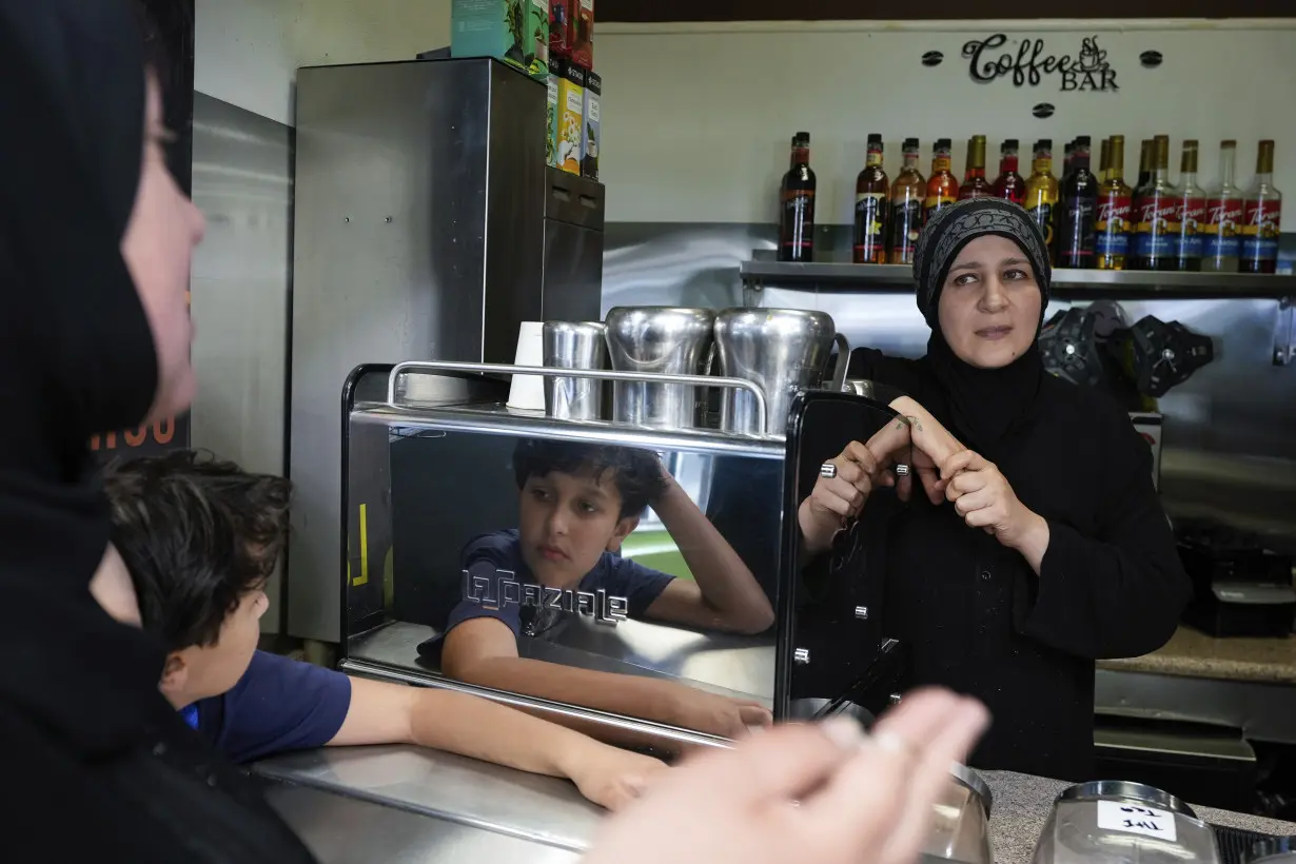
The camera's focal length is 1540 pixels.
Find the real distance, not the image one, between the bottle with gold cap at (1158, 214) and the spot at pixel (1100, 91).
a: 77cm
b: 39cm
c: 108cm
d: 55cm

b: 39cm

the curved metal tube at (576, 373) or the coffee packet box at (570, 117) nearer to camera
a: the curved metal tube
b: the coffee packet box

a: the curved metal tube

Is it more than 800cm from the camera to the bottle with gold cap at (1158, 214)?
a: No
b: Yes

a: No

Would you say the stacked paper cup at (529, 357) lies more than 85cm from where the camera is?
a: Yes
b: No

a: Yes

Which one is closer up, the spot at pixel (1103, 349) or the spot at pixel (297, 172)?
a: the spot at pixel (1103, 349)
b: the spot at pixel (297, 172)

b: the spot at pixel (297, 172)

